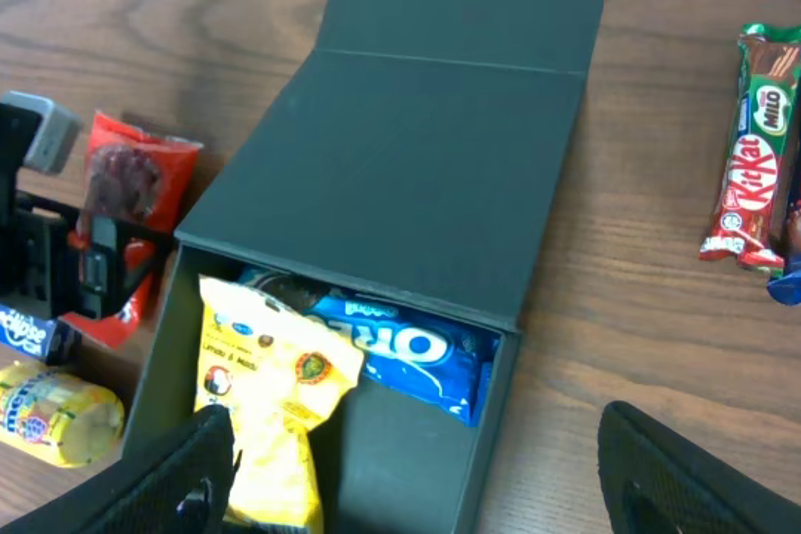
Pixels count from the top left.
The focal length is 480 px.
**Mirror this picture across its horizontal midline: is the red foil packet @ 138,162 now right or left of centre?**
left

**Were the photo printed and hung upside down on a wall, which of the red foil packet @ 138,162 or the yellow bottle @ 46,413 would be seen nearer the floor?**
the red foil packet

